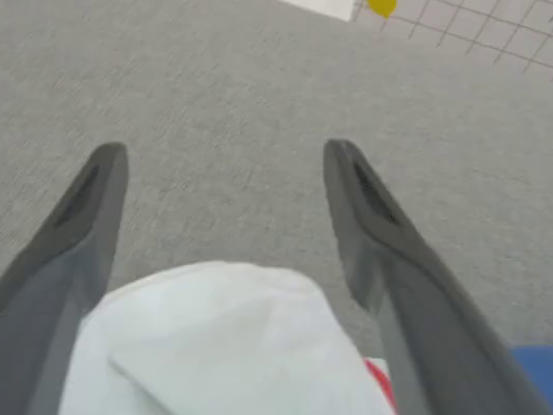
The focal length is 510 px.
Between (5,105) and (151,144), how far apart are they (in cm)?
7.9

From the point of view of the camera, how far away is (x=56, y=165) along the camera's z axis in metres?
0.222

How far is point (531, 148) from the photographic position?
31.0 cm

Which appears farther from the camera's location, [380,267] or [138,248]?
[138,248]

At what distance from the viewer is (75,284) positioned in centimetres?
7.7

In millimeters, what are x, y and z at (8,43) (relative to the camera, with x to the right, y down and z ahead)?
(-157, -95, 270)

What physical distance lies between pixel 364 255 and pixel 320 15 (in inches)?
12.89

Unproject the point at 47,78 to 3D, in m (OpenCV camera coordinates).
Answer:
(-0.125, -0.069, 0.257)

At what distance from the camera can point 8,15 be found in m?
0.289

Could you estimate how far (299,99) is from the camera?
287 millimetres

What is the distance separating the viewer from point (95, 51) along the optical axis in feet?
0.910

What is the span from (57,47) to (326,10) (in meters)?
0.595

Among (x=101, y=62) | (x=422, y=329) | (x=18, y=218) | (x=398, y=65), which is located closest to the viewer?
(x=422, y=329)

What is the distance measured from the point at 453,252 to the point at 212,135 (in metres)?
0.123

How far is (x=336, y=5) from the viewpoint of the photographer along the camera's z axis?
31.81 inches

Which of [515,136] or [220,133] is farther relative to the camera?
[515,136]

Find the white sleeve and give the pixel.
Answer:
[217,380]

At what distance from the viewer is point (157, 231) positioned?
21.4 cm
